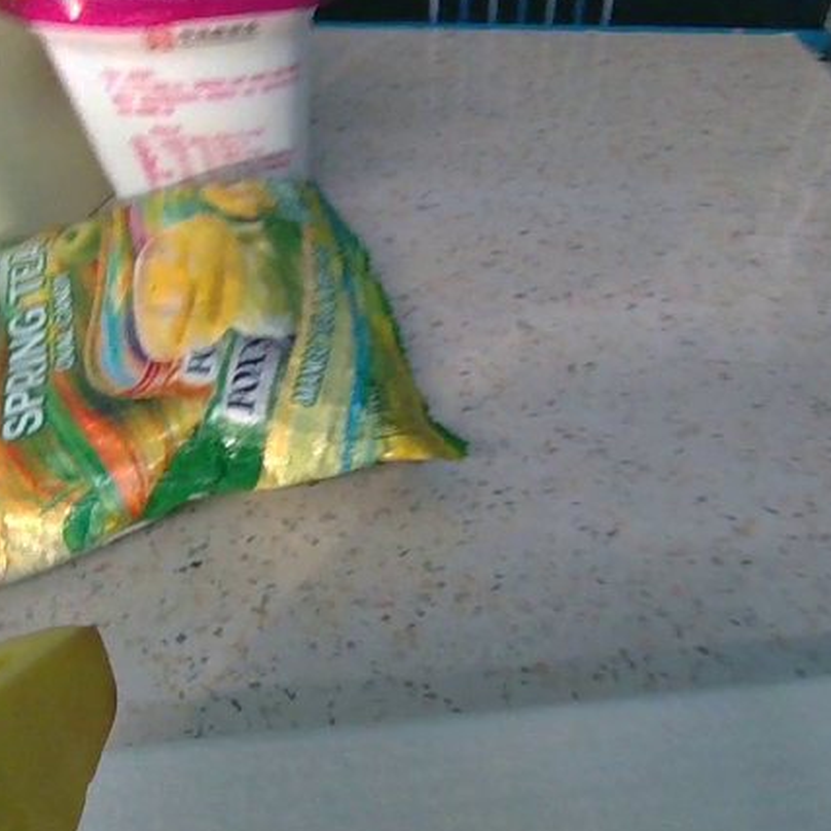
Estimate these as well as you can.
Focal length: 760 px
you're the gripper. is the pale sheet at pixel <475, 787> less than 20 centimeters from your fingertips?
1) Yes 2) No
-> 1) Yes
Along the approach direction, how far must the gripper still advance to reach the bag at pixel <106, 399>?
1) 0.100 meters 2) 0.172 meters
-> 1) 0.100 meters
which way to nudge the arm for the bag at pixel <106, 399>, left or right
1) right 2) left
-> 2) left
